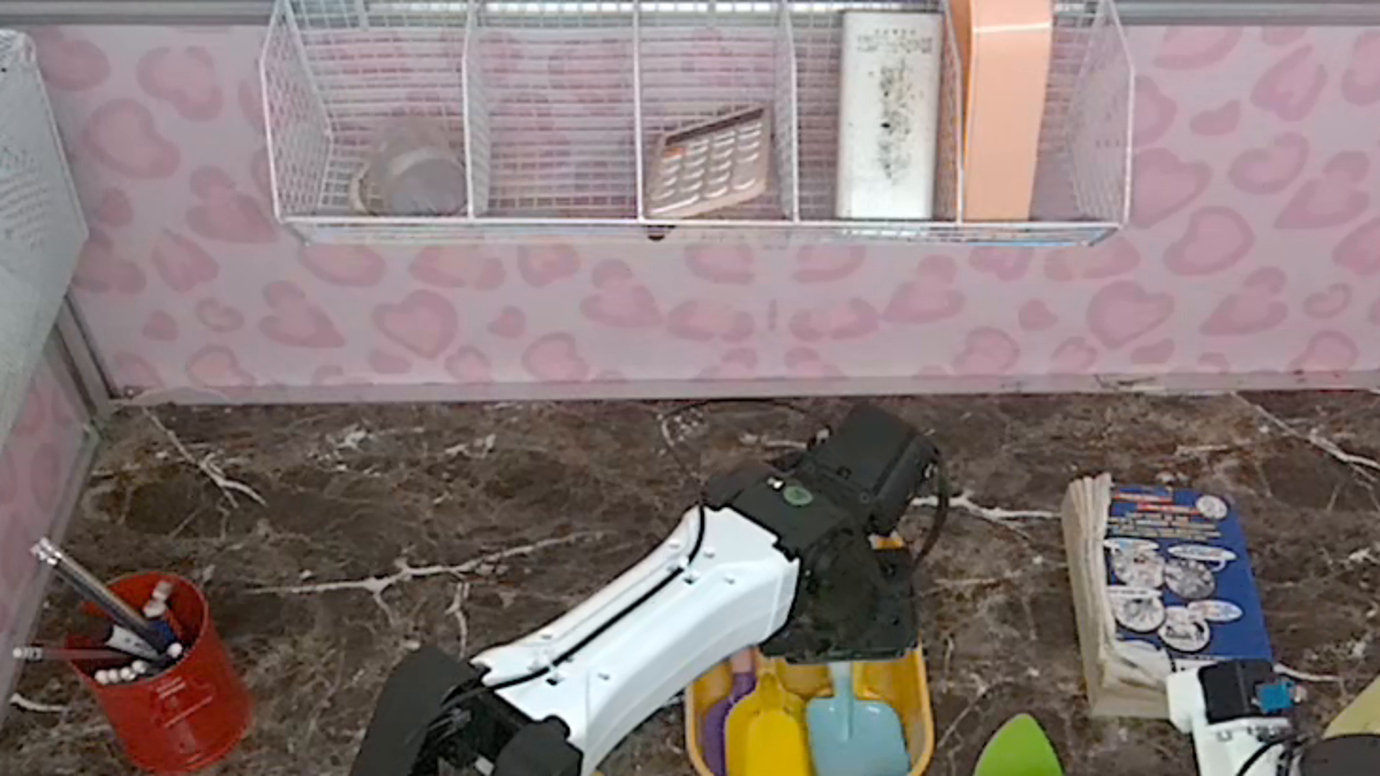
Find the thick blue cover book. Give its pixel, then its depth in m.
(1165, 580), 1.073 m
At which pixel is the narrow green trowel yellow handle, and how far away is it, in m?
(1021, 767), 0.985 m
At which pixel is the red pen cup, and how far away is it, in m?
(144, 642), 0.974 m
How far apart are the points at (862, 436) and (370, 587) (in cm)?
48.0
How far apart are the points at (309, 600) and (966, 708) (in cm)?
50.9
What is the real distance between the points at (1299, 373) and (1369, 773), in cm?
73.4
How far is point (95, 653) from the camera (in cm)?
95.4
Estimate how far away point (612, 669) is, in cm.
62.4
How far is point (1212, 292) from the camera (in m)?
1.205
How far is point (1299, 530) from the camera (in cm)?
113.7
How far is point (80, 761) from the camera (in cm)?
101.1
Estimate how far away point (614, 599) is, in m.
0.656
